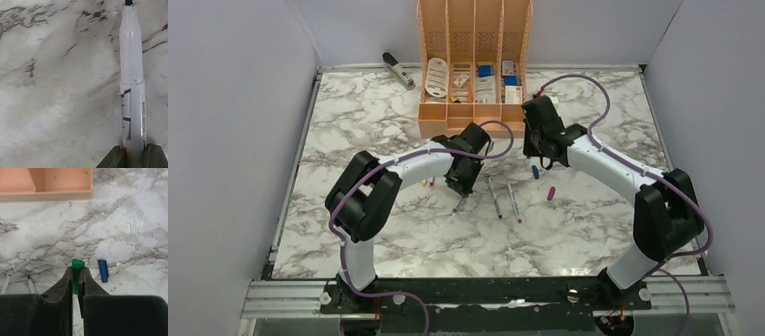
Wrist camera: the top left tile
Could you estimate how far the pen at (132, 76) is from the camera in cm? Number only.
12.6
Is point (77, 128) out past 6 cm from the camera?
yes
What's the depth of point (99, 50) in this frame in cm? Number only.
12.7
Distance of the pen at (132, 76) relative to point (5, 29) in cm? Number only.
5.0
I'd like the distance from the camera to point (163, 167). Give it in cm. Number only.
10.7
If I'm looking through this camera, how far away is point (89, 86) in cm? Number only.
13.5
